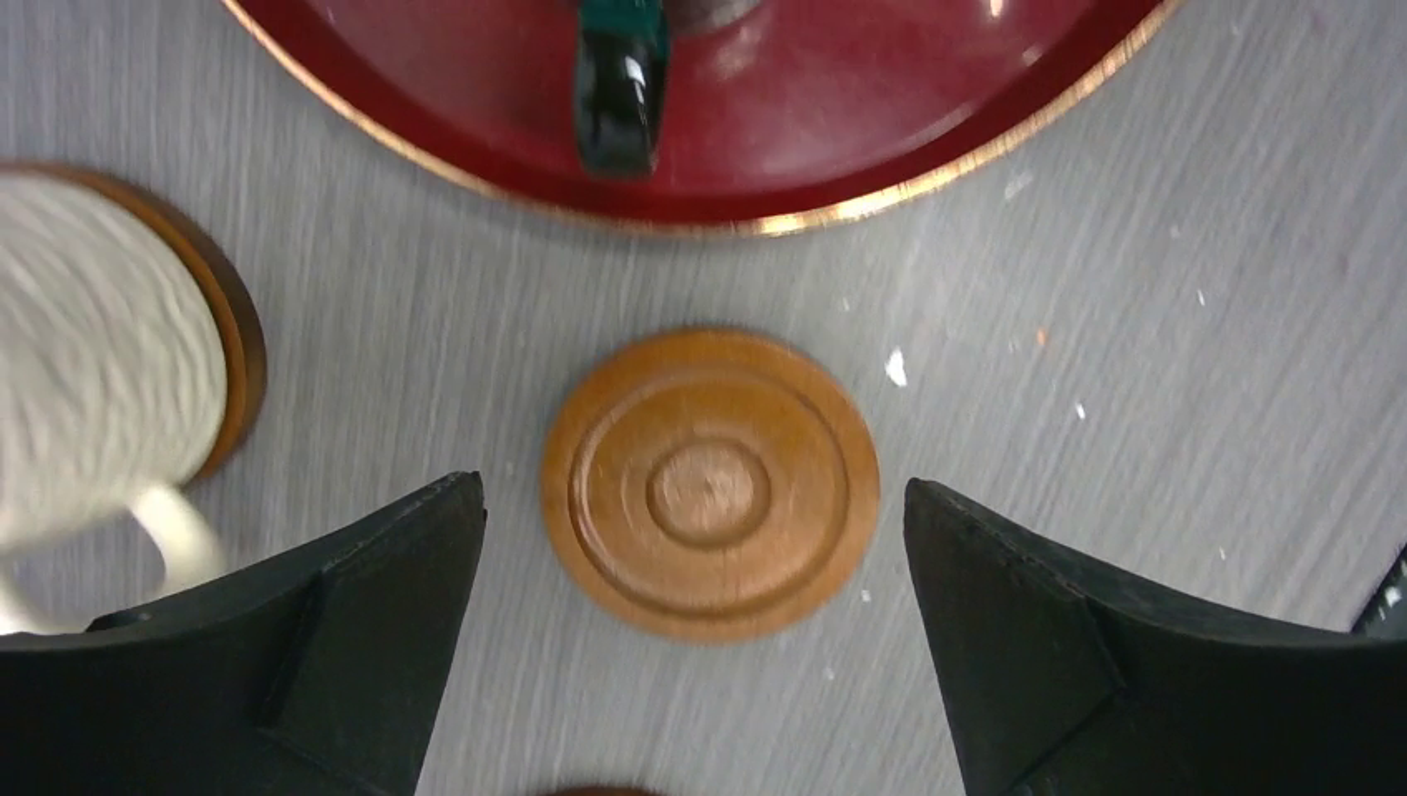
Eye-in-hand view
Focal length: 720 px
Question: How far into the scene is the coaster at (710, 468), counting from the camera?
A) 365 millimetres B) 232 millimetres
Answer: B)

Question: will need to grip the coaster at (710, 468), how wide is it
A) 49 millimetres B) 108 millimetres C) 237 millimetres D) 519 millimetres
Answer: B)

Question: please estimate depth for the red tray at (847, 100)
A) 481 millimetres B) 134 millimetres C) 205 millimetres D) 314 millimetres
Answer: C)

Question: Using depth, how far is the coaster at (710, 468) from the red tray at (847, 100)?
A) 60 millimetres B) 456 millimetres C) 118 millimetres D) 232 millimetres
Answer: C)

